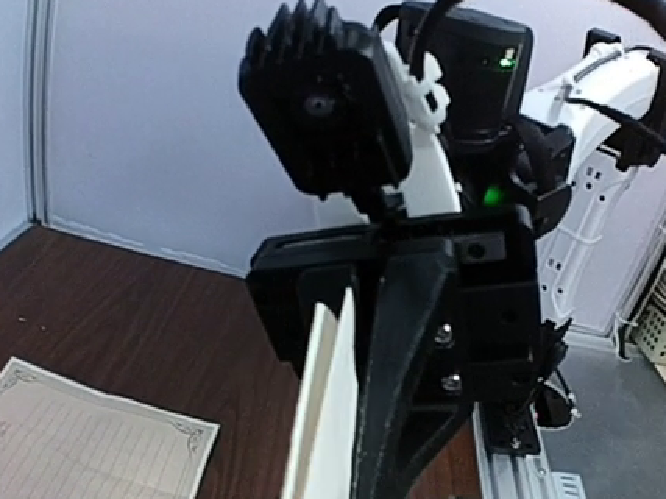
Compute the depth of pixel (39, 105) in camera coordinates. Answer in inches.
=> 29.0 inches
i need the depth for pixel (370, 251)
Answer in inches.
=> 6.8 inches
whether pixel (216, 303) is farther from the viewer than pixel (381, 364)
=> yep
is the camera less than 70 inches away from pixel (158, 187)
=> yep
